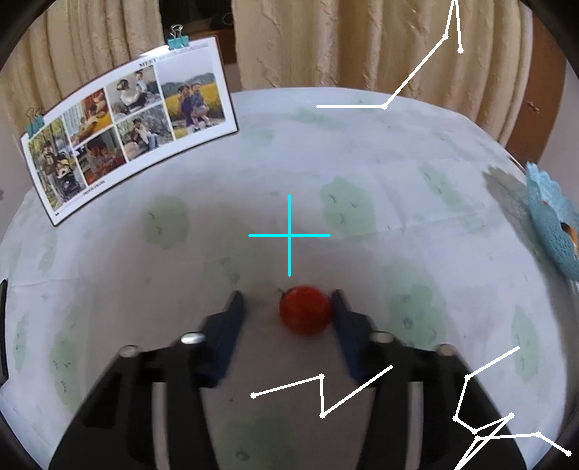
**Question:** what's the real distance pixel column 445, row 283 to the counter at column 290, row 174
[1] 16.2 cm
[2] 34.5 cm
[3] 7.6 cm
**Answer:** 1

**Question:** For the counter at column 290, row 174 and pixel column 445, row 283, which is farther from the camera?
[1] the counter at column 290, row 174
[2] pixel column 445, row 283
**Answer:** 1

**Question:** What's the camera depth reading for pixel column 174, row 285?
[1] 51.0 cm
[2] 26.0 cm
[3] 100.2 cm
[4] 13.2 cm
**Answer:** 4

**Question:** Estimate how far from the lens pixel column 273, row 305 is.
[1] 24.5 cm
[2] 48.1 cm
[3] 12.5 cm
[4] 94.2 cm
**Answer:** 3

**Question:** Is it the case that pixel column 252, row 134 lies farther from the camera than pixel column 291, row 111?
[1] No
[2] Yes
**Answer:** 1

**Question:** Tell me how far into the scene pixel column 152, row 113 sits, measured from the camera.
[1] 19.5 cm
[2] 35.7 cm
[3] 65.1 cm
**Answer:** 1

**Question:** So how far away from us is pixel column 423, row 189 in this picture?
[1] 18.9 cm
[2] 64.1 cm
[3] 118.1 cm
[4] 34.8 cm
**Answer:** 1

